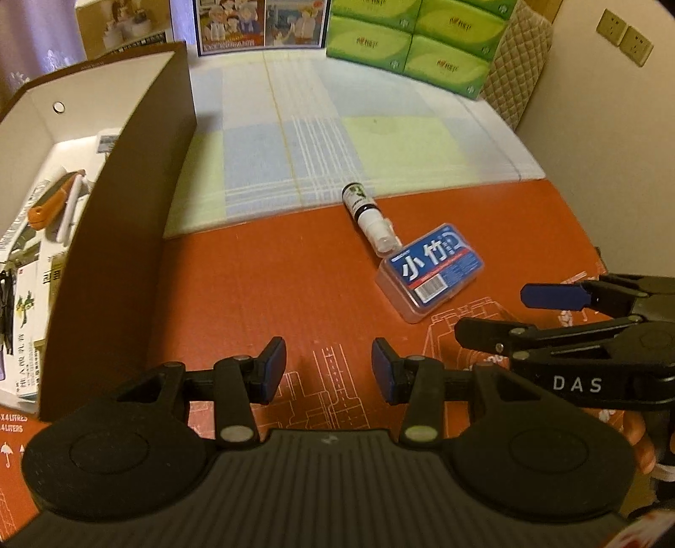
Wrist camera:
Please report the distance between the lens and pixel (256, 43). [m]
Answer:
0.429
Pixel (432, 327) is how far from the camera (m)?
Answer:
0.251
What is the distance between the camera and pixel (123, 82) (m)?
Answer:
0.254
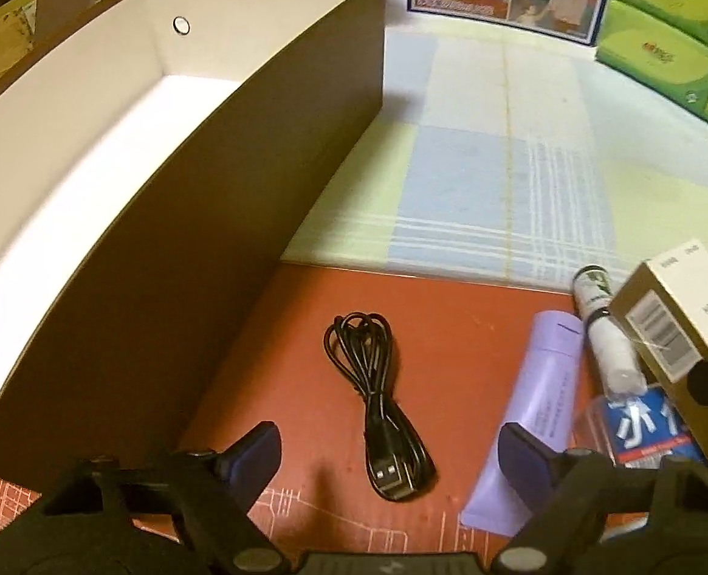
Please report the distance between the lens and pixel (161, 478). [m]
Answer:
0.086
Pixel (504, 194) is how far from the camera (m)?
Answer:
0.291
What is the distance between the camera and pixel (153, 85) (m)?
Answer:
0.399
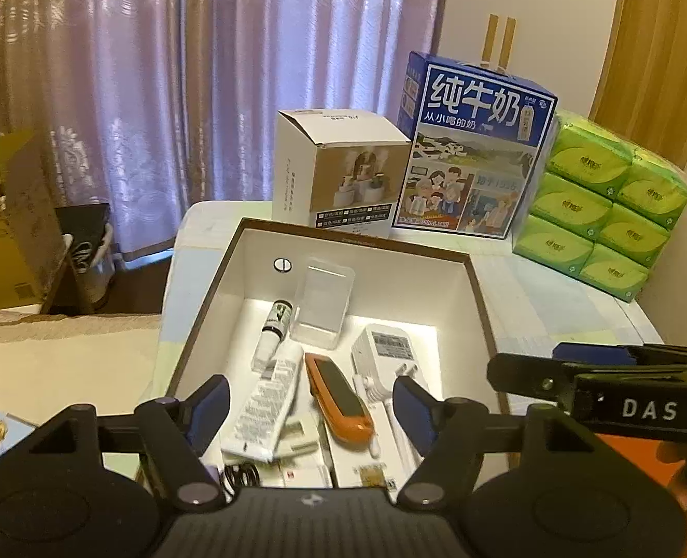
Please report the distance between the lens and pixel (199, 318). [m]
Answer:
0.286
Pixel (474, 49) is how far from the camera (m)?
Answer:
0.991
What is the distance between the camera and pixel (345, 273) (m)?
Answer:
0.422
